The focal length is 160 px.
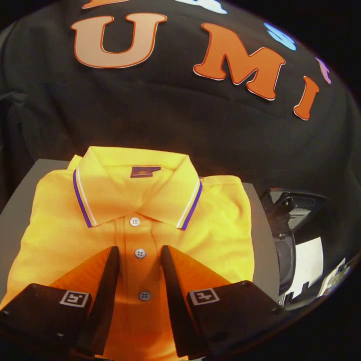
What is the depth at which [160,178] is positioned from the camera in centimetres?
19.6

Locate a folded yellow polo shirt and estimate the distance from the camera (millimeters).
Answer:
(135, 226), 150 millimeters

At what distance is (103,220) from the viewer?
14.4 cm

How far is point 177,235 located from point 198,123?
0.596m

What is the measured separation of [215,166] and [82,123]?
690 mm

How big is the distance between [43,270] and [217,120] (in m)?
0.735

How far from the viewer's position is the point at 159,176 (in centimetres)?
19.7

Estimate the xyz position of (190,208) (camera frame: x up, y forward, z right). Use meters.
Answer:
(-0.035, 0.172, 0.011)

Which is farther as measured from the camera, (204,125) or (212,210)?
(204,125)

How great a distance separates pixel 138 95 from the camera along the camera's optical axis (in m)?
0.508

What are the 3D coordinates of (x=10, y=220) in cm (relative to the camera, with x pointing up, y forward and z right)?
(-7.2, 13.0, -24.8)

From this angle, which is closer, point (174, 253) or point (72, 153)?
point (174, 253)

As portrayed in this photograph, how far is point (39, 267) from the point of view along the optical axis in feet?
0.273

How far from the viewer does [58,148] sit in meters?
0.610

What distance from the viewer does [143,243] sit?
13.8cm

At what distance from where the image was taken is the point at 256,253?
198 millimetres

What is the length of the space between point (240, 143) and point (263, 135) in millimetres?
143

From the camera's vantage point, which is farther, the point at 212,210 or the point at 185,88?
the point at 185,88
